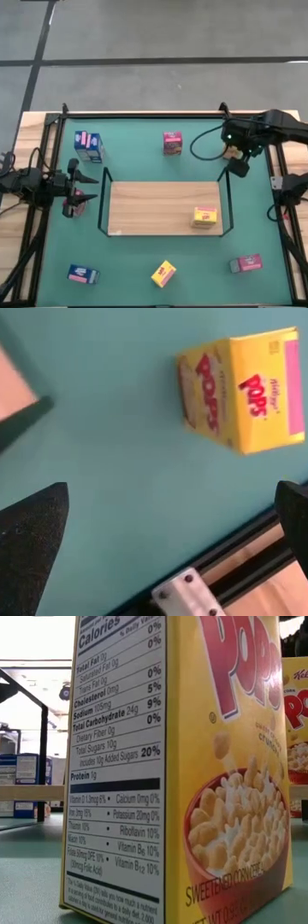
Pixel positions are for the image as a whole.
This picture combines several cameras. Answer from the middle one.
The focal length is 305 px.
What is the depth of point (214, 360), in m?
0.20
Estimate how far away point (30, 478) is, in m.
0.29
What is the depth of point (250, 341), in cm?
16.8
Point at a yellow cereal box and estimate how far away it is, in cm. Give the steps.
Pixel: (246, 393)
Opposite edges: (234, 337), (253, 452)
Apparent size = √((253 - 234)² + (452 - 337)²) = 117 px
Real size ≈ 6.7 cm
Depth = focal length · real size / apparent size = 305 · 6.7 / 117 = 17.5 cm
